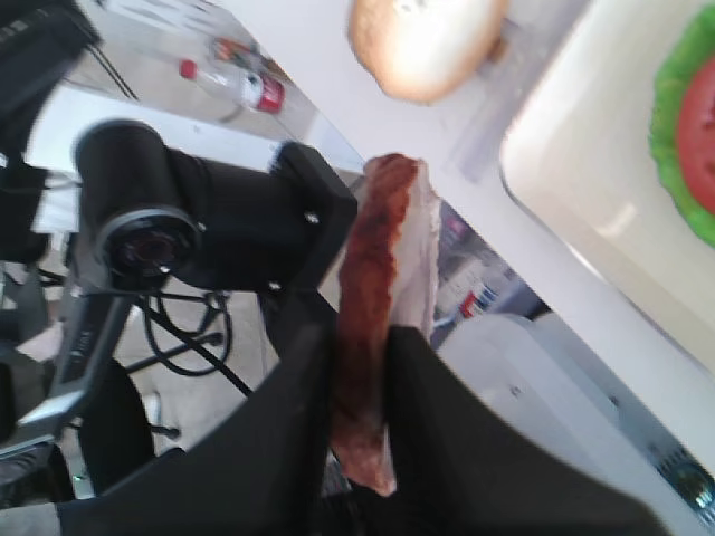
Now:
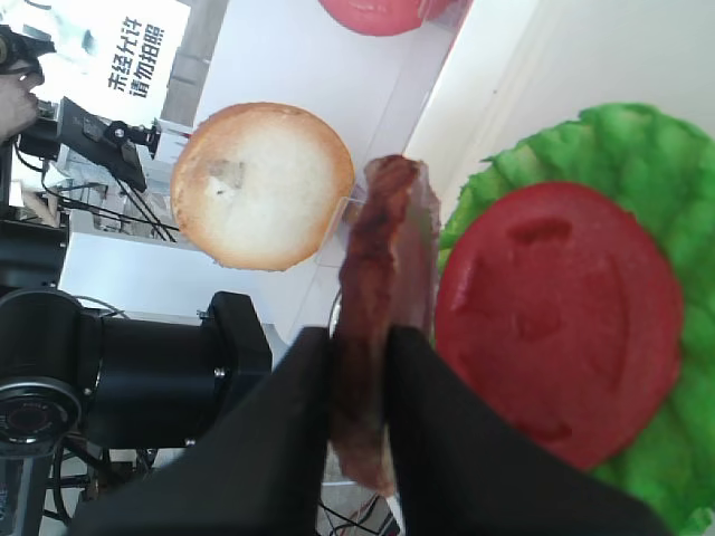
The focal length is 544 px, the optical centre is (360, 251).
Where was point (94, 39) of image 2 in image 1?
out of view
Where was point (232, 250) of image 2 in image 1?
[399, 75]
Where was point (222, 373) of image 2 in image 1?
[313, 216]
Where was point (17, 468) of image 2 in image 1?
[105, 307]
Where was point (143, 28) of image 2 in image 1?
out of view
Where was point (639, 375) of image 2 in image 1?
out of view
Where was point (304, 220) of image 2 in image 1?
[460, 50]
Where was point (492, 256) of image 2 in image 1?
out of view
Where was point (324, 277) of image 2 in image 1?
[456, 113]
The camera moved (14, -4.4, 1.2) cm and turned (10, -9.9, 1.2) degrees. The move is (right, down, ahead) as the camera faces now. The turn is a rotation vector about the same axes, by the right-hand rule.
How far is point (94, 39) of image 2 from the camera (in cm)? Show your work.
Same point in image 1: out of view, so can't triangulate
Depth ≈ 259.0 cm
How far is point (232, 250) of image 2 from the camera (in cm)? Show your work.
Same point in image 1: (399, 75)
Lens distortion: small
Corrected for the turn = (399, 75) rotated by (-10, 9.9, -1.2) degrees = (490, 170)
Parallax in x = 490 - 232 = 258 px
Pixels from centre = 490 - 360 = 130 px
Depth = (focal length × move right - pixels from centre × move ahead) / parallax = (544 × 14 - 130 × 1.2) / 258 = (7616 - 156) / 258 = 7460 / 258 = 28.9 cm
